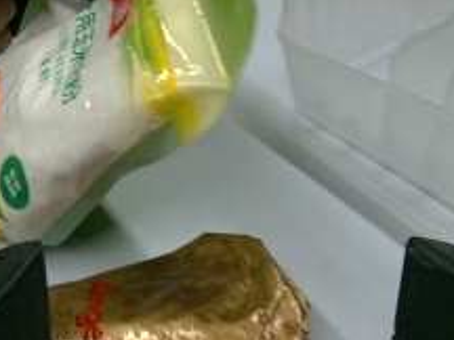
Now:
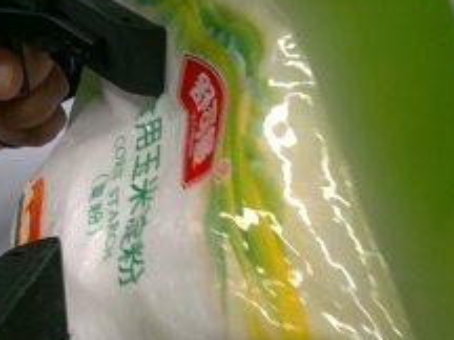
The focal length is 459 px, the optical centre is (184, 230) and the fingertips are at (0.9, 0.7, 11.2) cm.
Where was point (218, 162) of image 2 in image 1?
[130, 14]
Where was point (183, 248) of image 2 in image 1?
[107, 67]
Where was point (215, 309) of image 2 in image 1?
[126, 92]
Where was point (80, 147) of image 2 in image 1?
[31, 41]
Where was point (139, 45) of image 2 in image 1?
out of view
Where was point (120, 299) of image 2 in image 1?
[63, 114]
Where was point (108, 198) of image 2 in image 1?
[54, 63]
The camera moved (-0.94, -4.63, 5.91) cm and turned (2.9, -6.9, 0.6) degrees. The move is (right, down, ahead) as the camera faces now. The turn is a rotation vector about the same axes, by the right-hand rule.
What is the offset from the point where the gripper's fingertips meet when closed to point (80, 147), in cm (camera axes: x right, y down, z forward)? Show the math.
Match in image 1: (31, 41)
Lens distortion: small
Without the rotation = (31, 41) rotated by (-2.9, 6.9, -0.6) degrees = (91, 74)
Disparity in y = 74 - 147 = -73 px
Pixels from centre = 74 - 230 = -156 px
Depth = (focal length × move down - pixels from centre × move ahead) / disparity = (459 × (-4.63) - (-156) × 5.91) / (-73) = (-2125.17 - (-921.96)) / (-73) = -1203.21 / (-73) = 16.5 cm
Right of the camera = (x - centre x) × depth / focal length = (80 - 184) × 16.5 / 459 = -3.7 cm
Down from the camera = (y - centre y) × depth / focal length = (147 - 230) × 16.5 / 459 = -3.0 cm
From the fingertips = (right, down, depth) - fingertips = (-3.7, -3.0, 16.5) - (0.9, 0.7, 11.2) = (-4.6, -3.7, 5.3) cm
If I closed now, would that point be between the fingertips? no
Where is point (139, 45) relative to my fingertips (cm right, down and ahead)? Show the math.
Match in image 1: out of view, so can't triangulate
Depth ≈ 13.5 cm
Right of the camera = (x - centre x) × depth / focal length = (139 - 184) × 13.5 / 459 = -1.3 cm
Down from the camera = (y - centre y) × depth / focal length = (45 - 230) × 13.5 / 459 = -5.4 cm
From the fingertips = (right, down, depth) - fingertips = (-1.3, -5.4, 13.5) - (0.9, 0.7, 11.2) = (-2.2, -6.1, 2.3) cm
If I closed now, would that point be between the fingertips? no
